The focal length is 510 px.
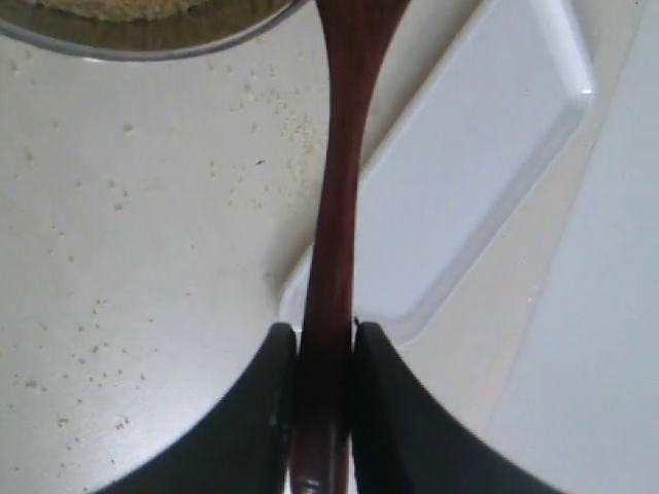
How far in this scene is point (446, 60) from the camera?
0.28 m

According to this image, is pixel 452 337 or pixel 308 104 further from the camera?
pixel 452 337

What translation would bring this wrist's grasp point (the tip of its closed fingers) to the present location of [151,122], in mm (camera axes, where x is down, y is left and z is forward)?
(-72, 68, 80)

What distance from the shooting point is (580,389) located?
0.62 metres

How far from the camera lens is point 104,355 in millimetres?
248

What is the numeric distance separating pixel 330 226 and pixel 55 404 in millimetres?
207

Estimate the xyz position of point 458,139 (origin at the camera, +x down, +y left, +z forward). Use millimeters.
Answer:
(-56, -86, 334)

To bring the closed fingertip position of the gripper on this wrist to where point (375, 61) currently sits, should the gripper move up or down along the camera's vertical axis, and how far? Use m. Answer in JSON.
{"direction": "up", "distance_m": 0.069}

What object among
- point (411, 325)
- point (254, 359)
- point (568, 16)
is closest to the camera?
point (254, 359)

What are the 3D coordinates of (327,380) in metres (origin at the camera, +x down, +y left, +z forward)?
(0.031, 0.000, 0.103)

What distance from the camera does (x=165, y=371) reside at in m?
0.28

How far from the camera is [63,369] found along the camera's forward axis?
0.24 m

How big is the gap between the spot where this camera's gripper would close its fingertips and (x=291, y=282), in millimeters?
176

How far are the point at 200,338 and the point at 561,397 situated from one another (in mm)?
555

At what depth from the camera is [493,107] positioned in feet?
1.11

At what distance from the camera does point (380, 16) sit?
0.11m

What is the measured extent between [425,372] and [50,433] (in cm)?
36.6

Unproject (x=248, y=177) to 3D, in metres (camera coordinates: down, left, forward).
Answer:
(-0.023, 0.038, 0.244)

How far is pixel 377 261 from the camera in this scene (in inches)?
13.87

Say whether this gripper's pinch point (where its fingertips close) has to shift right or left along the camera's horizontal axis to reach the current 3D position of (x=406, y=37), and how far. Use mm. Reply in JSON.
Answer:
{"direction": "right", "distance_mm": 41}

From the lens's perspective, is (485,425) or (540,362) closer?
(540,362)

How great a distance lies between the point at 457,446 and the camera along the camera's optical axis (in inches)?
2.79

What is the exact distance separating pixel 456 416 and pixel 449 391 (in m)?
0.10

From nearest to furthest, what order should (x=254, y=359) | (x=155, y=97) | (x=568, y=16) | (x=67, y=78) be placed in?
(x=254, y=359), (x=67, y=78), (x=155, y=97), (x=568, y=16)

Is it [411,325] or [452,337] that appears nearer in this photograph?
[411,325]

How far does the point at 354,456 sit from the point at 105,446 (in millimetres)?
230

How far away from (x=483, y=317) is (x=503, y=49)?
0.32 metres
